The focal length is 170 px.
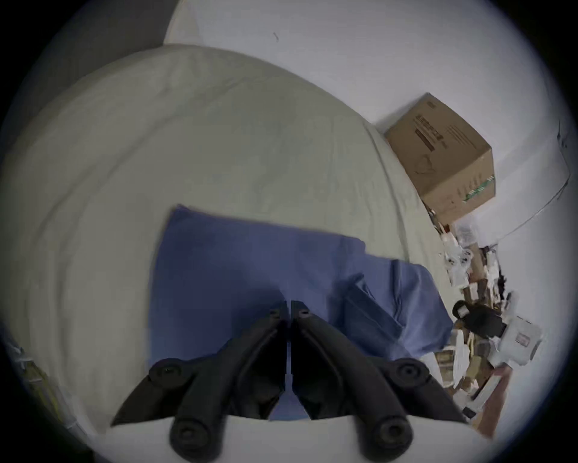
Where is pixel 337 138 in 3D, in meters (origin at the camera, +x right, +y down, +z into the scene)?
(0.120, -0.233, 0.373)

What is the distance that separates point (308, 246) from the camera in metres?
0.175

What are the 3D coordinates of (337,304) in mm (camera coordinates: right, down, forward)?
(49, 74, 161)

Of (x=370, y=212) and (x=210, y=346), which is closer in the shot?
(x=210, y=346)

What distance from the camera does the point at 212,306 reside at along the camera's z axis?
10.7cm

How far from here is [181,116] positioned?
16.8cm

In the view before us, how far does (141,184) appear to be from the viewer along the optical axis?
0.367ft

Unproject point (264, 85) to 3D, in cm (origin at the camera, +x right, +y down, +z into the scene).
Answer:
(-6.7, -39.2, 34.5)

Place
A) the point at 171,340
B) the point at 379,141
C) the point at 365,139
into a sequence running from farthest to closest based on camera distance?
the point at 379,141
the point at 365,139
the point at 171,340

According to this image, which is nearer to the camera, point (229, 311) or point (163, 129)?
point (229, 311)

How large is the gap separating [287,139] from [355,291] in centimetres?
24.4

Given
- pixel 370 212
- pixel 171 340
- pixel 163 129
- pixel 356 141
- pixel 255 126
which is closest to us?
pixel 171 340

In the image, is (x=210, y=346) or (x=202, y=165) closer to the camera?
(x=210, y=346)

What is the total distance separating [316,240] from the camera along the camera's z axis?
0.602 ft

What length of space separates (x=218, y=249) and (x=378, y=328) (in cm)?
17.3

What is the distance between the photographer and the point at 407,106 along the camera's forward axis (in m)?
0.746

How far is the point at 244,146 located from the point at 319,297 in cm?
19.6

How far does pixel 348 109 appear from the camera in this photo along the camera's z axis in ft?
2.371

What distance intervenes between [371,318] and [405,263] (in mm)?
166

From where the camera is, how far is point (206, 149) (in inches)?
6.50

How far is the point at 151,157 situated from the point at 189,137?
5.5 cm

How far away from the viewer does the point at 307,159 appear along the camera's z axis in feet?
0.829
